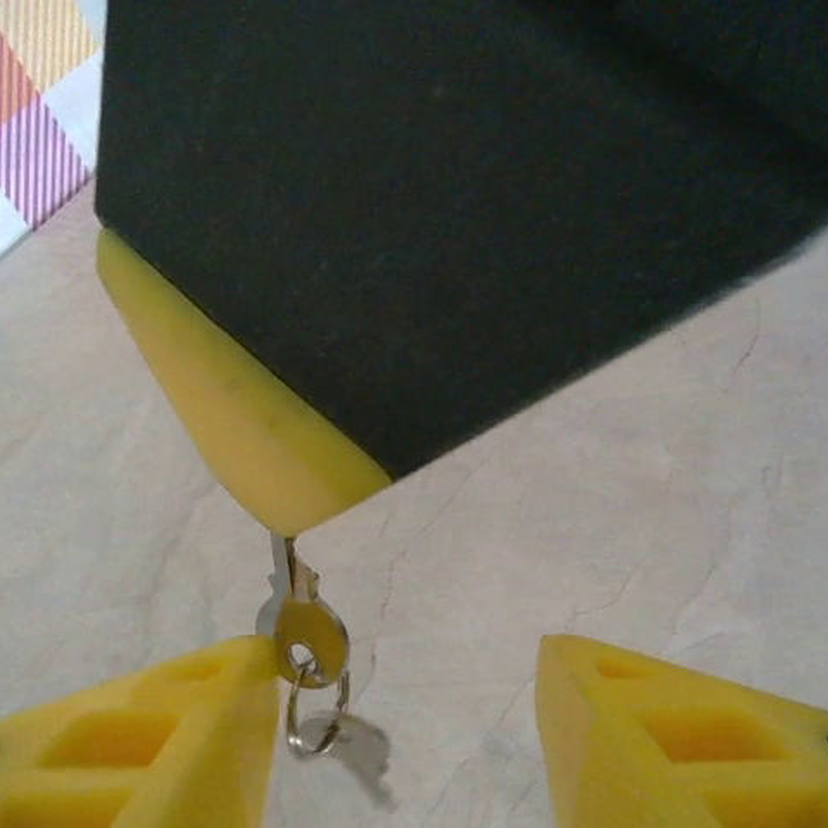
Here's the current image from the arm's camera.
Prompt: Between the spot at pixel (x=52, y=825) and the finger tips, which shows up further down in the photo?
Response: The spot at pixel (x=52, y=825) is further down in the photo.

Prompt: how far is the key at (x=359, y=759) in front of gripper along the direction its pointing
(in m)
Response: About 0.110 m, forward only.

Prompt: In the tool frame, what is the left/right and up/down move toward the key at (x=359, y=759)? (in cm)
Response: The gripper should go 1.7 cm left and 16.4 cm down.

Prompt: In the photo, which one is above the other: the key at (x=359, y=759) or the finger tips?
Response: The finger tips appear above the key at (x=359, y=759) in the photo.

